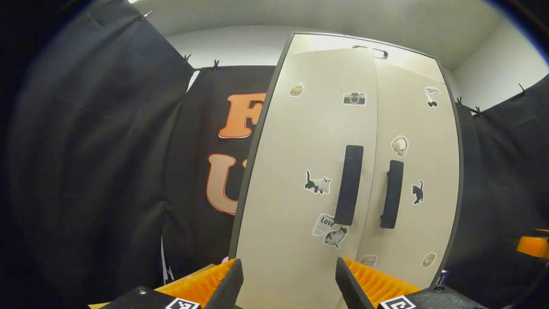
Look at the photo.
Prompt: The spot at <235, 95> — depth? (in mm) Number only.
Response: 1069

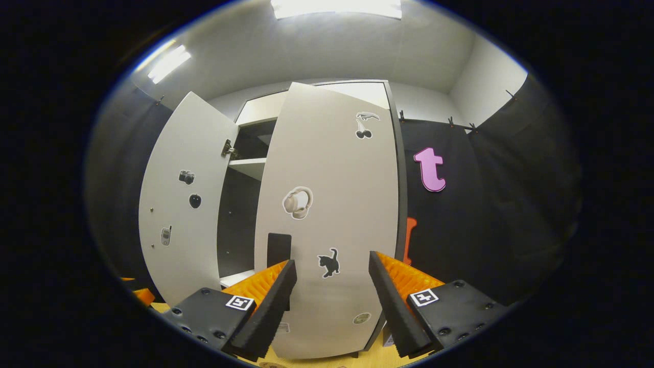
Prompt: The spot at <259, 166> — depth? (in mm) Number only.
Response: 483

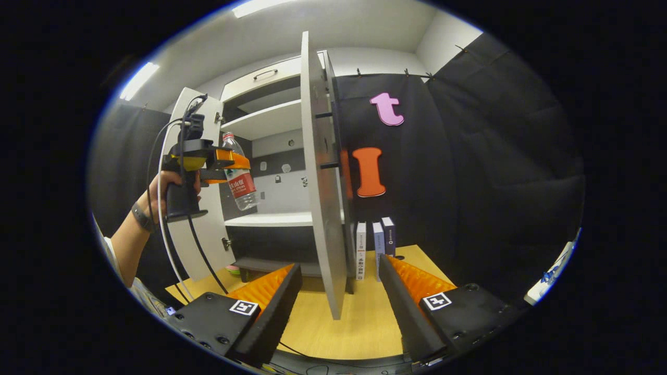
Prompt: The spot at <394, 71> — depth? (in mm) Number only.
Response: 953

